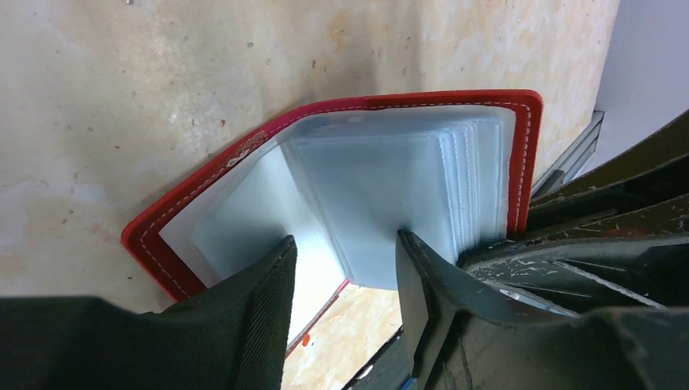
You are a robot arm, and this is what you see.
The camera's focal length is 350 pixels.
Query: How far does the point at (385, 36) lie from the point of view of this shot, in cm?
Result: 16.3 centimetres
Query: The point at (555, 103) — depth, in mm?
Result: 381 millimetres
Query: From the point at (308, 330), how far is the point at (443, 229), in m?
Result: 0.096 metres
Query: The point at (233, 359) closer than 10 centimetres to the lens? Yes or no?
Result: yes
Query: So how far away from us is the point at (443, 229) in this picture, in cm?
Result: 13.5 centimetres
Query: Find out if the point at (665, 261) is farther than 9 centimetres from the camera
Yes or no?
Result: yes
